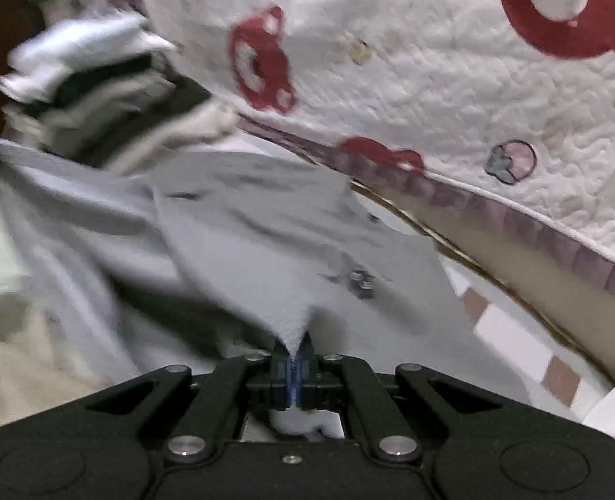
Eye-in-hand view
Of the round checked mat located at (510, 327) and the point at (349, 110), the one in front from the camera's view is the round checked mat located at (510, 327).
